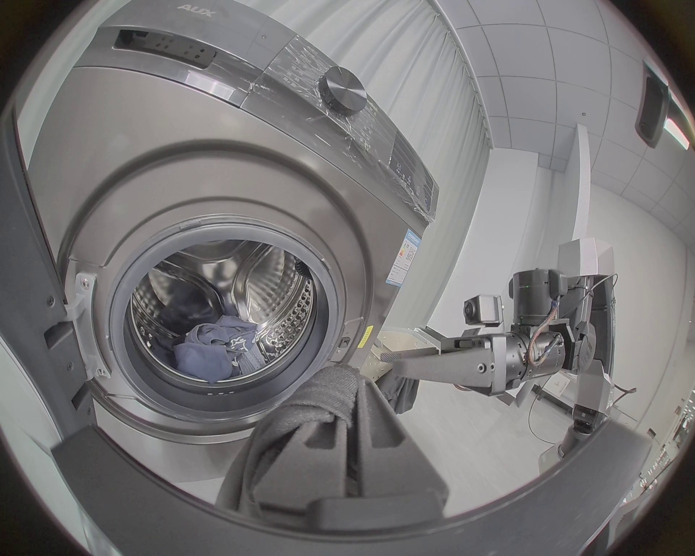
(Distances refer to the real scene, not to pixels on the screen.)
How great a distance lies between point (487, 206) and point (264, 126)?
2.862m

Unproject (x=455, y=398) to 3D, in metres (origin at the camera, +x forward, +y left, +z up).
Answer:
(1.070, -0.761, -0.864)

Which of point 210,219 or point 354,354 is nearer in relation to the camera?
point 210,219

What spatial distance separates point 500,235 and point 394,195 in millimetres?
2546

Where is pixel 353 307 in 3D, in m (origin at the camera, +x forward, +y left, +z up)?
(0.336, -0.011, -0.056)

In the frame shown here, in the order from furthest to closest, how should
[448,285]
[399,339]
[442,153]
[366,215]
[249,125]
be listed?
[448,285], [442,153], [399,339], [366,215], [249,125]

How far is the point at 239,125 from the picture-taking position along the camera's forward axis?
12.6 cm

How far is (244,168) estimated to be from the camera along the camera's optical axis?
0.502ft

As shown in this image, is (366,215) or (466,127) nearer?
(366,215)

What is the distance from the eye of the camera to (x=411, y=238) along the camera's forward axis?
360 mm

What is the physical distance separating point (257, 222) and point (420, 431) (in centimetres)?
105.4

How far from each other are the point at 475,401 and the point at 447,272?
1510 mm

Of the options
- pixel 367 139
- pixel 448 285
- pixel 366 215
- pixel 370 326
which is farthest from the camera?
pixel 448 285

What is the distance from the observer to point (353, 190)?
23.2 centimetres

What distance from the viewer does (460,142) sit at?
1.398 metres

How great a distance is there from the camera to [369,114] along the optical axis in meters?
0.199

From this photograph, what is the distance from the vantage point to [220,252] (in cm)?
39.9

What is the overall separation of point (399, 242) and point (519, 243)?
8.348 ft

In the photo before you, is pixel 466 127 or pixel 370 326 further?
pixel 466 127

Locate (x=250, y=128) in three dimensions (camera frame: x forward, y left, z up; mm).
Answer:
(133, 90, 137)

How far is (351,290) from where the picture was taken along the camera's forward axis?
317mm

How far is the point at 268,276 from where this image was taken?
1.670 ft

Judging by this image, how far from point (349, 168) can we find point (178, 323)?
1.827 feet
